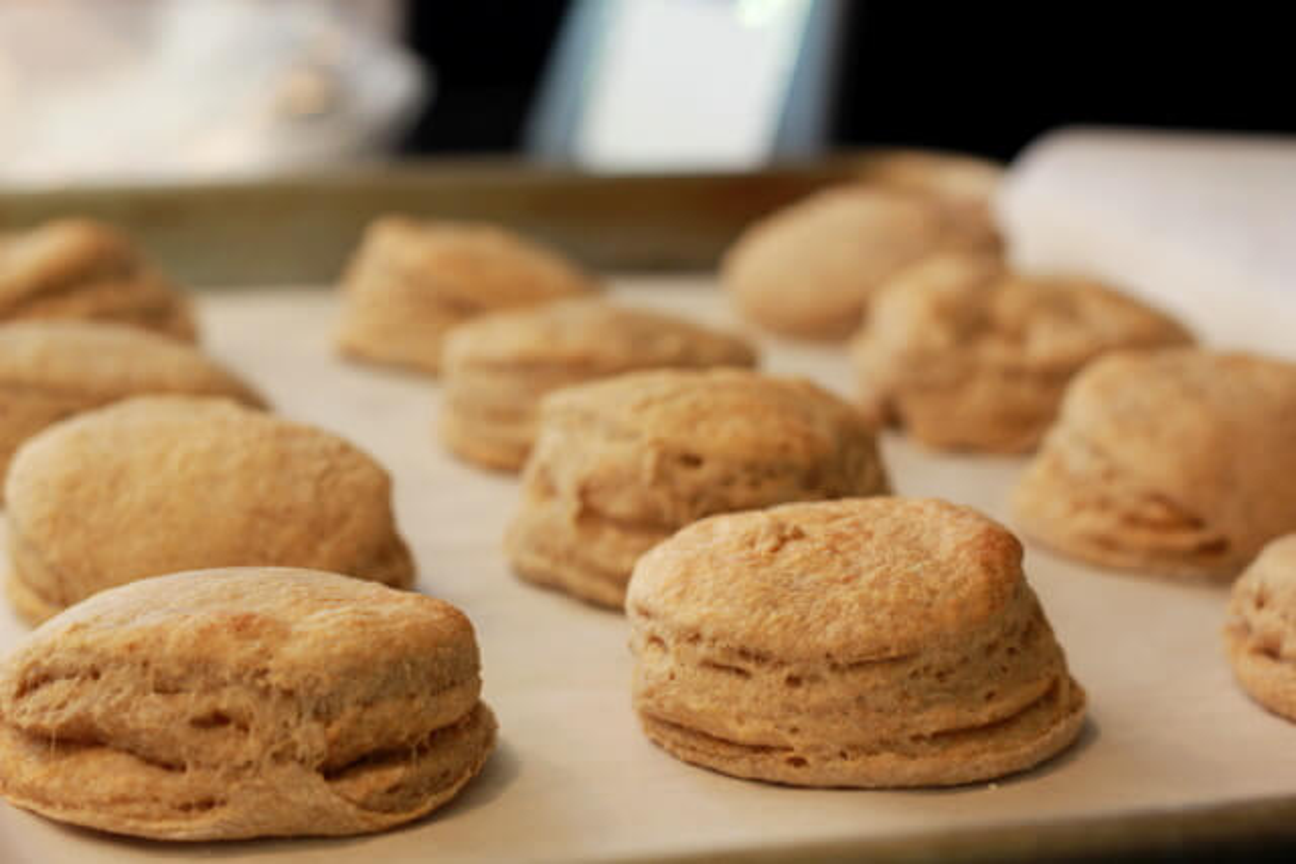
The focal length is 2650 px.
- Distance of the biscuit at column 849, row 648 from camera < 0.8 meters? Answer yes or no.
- yes
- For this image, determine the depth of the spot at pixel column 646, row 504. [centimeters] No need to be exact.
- approx. 46 centimeters
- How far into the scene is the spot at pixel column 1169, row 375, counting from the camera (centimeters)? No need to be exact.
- approx. 50 centimeters
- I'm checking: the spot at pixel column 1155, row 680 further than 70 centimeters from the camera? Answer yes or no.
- no
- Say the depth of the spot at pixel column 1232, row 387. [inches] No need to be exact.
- approx. 19 inches
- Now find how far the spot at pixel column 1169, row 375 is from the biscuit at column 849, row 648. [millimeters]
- approx. 139 millimeters
